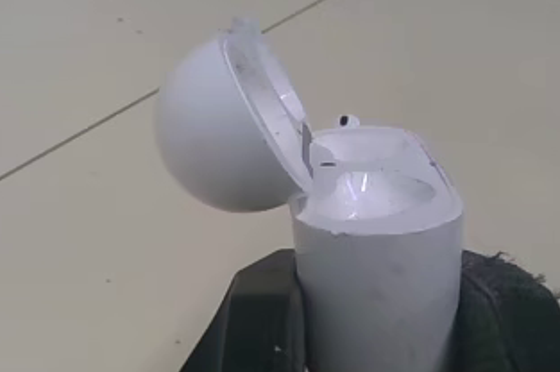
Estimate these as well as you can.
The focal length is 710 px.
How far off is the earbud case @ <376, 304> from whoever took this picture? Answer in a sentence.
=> The earbud case @ <376, 304> lies at roughly 7.6 cm from the camera.
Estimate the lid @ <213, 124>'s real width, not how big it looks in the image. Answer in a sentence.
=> The lid @ <213, 124> has a width of 1.8 cm.
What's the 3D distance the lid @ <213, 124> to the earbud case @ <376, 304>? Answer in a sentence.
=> The distance separating the lid @ <213, 124> and the earbud case @ <376, 304> is roughly 2.7 cm.
